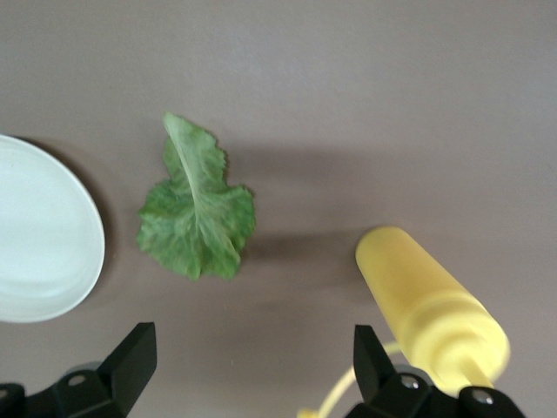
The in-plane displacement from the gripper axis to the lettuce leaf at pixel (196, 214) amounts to 71 mm to the left and 35 mm up.
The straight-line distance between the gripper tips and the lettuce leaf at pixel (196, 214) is 194 mm.
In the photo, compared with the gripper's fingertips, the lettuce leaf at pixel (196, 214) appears higher.
